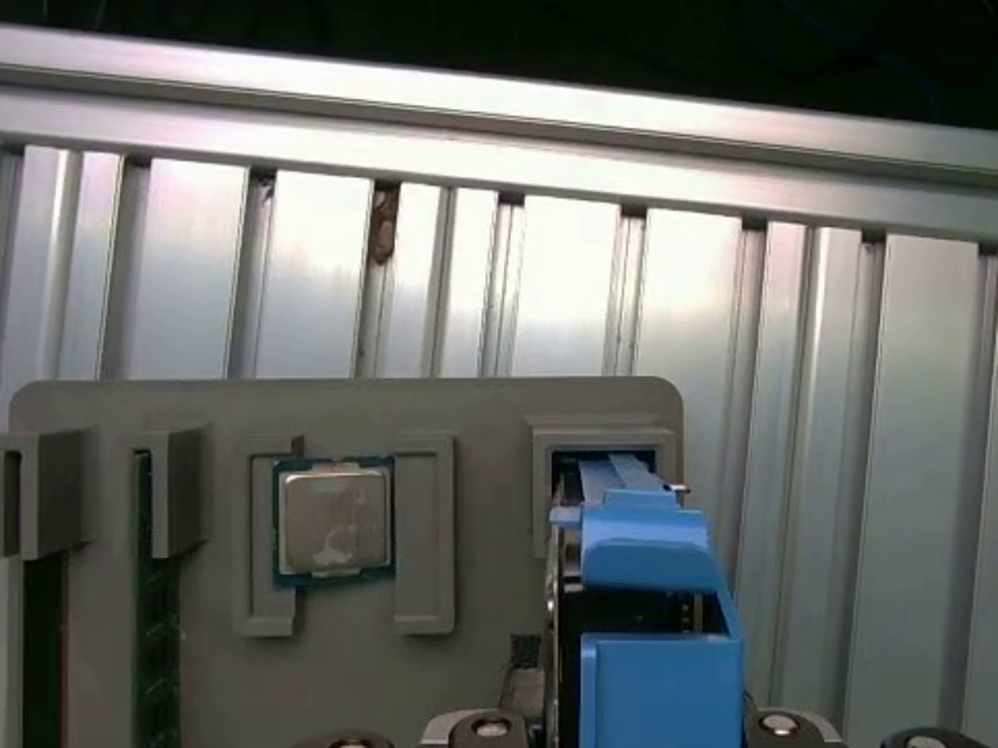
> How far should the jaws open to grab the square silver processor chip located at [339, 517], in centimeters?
3.2 cm
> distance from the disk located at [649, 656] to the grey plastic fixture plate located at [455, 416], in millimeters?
155 mm
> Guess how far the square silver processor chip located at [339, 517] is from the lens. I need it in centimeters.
24.3 cm
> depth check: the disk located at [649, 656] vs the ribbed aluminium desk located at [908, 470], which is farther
the ribbed aluminium desk
